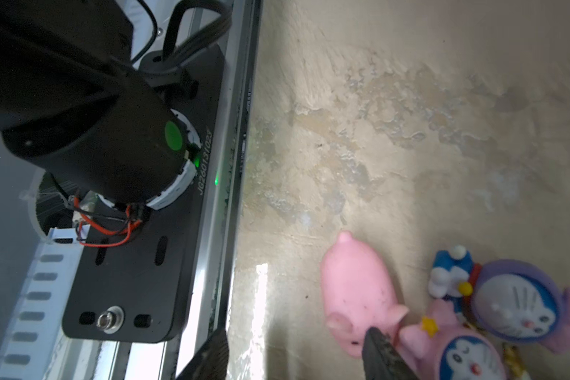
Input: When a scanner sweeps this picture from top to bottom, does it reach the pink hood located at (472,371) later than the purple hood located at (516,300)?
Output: yes
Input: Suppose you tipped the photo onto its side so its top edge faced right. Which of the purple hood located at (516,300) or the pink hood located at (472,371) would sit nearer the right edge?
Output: the purple hood
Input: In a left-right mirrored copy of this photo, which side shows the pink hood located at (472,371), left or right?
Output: left
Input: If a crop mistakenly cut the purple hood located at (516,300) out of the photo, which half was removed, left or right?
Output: right
